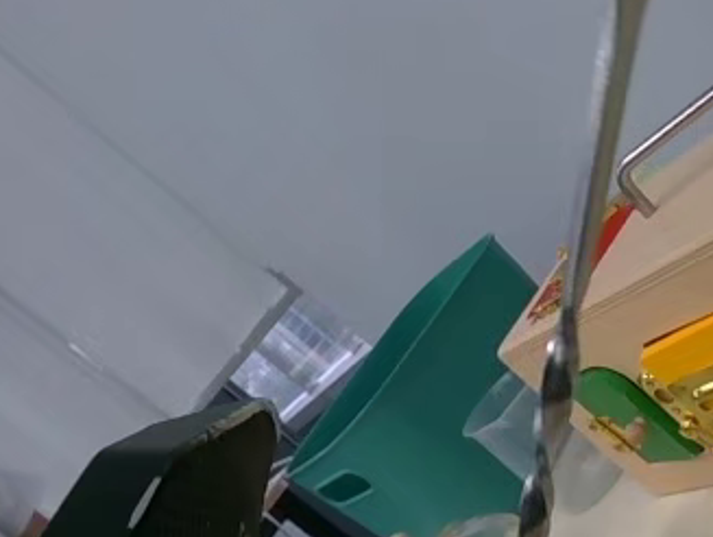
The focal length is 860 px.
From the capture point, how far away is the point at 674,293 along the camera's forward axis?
357 mm

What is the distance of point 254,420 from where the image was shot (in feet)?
0.32

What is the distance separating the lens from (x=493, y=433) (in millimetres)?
542

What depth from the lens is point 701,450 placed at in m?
0.41

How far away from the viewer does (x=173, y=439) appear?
79mm

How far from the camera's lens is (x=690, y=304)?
355 millimetres

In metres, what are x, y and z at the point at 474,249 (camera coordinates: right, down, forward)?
(0.100, -0.016, 0.726)

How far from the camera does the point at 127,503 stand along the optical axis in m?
0.07

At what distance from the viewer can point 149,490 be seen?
0.230ft

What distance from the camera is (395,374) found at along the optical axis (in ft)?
2.00
